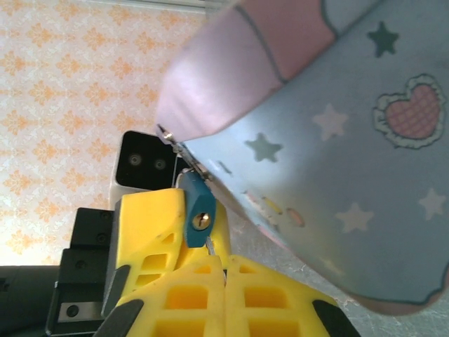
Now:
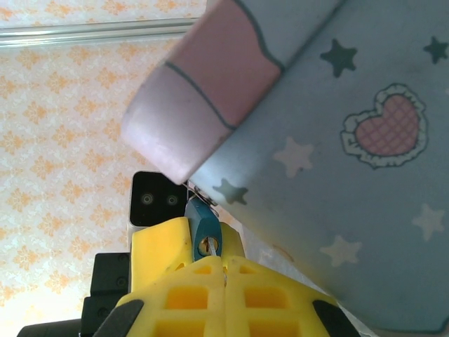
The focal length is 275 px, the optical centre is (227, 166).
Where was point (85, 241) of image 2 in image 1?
[53, 204]
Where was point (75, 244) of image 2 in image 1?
[43, 206]
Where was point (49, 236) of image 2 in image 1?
[15, 194]
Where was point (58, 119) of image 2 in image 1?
[37, 74]
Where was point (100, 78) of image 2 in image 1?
[88, 39]
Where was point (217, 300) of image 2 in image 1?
on the gripper
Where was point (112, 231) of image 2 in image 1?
[84, 196]
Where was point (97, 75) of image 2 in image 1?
[84, 34]
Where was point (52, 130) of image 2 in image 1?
[29, 85]
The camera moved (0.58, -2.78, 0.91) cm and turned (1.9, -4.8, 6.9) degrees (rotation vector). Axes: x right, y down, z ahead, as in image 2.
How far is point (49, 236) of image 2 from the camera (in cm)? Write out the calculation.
Same point in image 1: (15, 194)
Lens distortion: small
Without the rotation = (15, 194) rotated by (-1.9, 4.8, -6.9) degrees = (54, 224)
Shift in y = 224 - 236 = -12 px
Pixels from centre = 224 - 166 = 58 px
Depth = (focal length × move down - pixels from centre × move ahead) / shift = (275 × (-2.78) - 58 × 0.91) / (-12) = (-764.5 - 52.78) / (-12) = -817.28 / (-12) = 68.1 cm
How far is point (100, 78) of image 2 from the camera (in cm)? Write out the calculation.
Same point in image 1: (88, 39)
Lens distortion: small
Without the rotation = (88, 39) rotated by (-1.9, 4.8, -6.9) degrees = (105, 70)
Shift in y = 70 - 78 = -8 px, too small to triangulate
Depth by eye ≈ 72.2 cm
